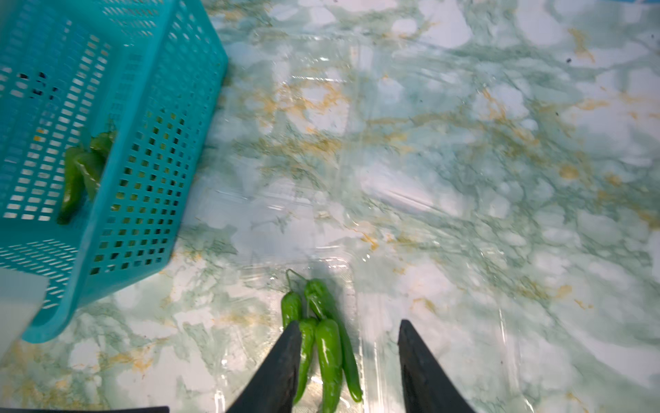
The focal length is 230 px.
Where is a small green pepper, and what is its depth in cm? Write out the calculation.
Position in the image: (74, 185)
Edges: (67, 223), (77, 146)
Span in the image = √((77 - 67)² + (223 - 146)²) = 78 px
Physical span ≈ 10.4 cm
Depth = focal length · physical span / span in the image = 230 · 10.4 / 78 = 30.7 cm
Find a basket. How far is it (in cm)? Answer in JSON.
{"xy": [127, 62], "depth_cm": 35.9}
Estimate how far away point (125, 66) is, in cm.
35.8
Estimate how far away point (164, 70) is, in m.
0.216
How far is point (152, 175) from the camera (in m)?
0.230
